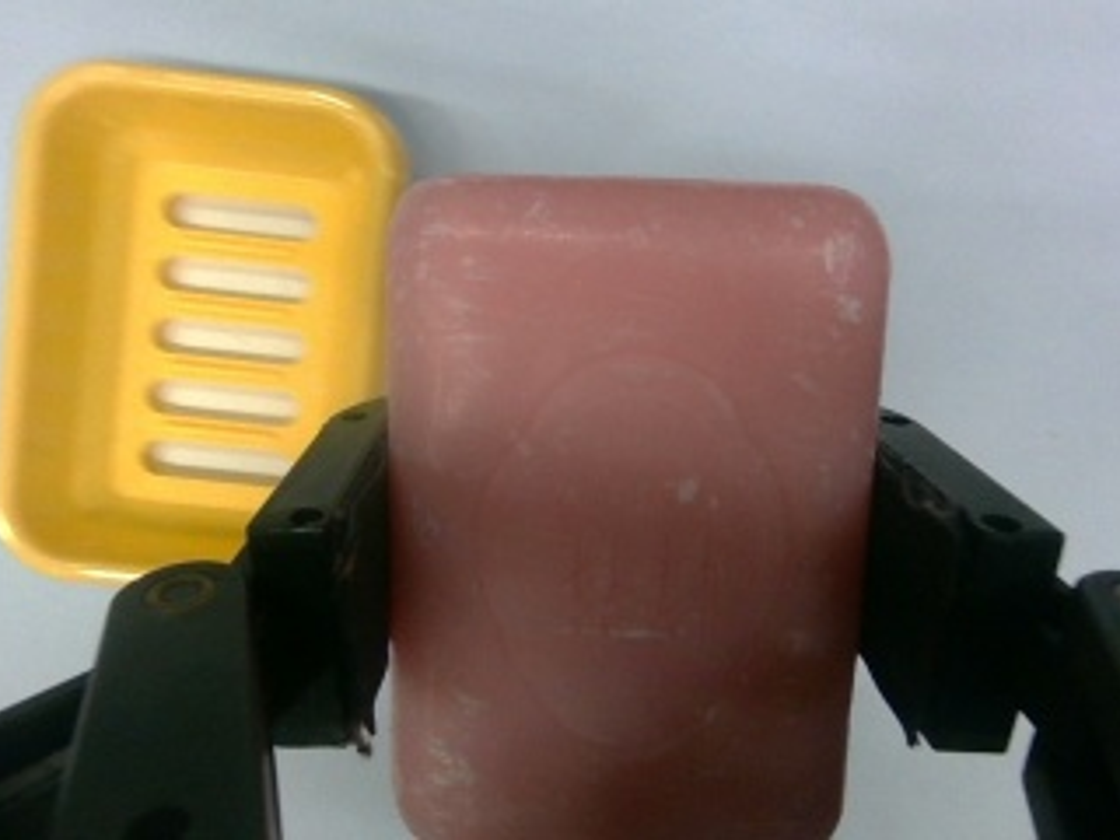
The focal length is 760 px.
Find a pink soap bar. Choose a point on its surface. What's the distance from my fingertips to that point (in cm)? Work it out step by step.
Where the fingertips would meet: pixel (597, 463), depth ≈ 11.2 cm
Pink soap bar: pixel (638, 320), depth ≈ 6.7 cm
Ahead = object depth - fingertip depth = 6.7 - 11.2 = -4.5 cm
Right of the fingertips ≈ 0.0 cm
Down from the fingertips ≈ -1.5 cm
Total distance = √(ahead² + right² + down²) = √((-4.5)² + 0.0² + (-1.5)²) = 4.7 cm
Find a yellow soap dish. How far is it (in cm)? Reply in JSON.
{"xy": [211, 183], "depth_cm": 21.1}
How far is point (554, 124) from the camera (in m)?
0.225
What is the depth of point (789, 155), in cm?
22.8
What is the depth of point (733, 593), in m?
0.069
